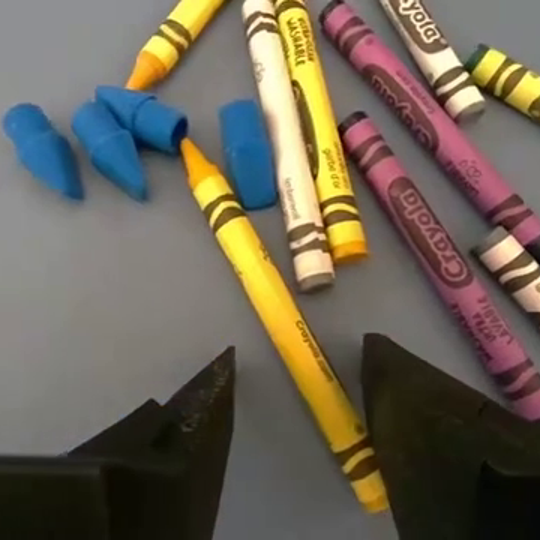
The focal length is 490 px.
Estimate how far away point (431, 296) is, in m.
0.111
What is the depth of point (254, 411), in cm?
10.4
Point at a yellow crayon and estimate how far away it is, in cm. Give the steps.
Pixel: (311, 369)
Edge pixels: (185, 140), (385, 507)
Apparent size = sqrt((385 - 185)**2 + (507 - 140)**2) = 418 px
Real size ~ 9.3 cm
Depth = focal length * real size / apparent size = 490 * 9.3 / 418 = 10.9 cm
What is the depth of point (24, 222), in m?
0.115
